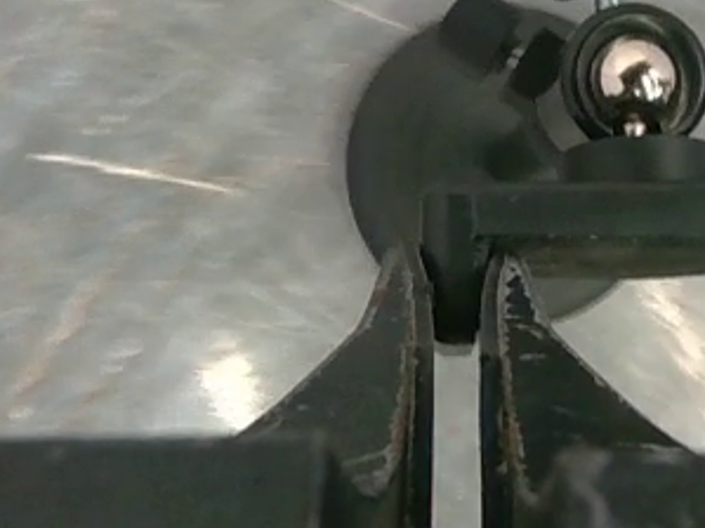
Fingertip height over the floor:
179 mm
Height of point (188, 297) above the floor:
0 mm
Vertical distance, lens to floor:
328 mm
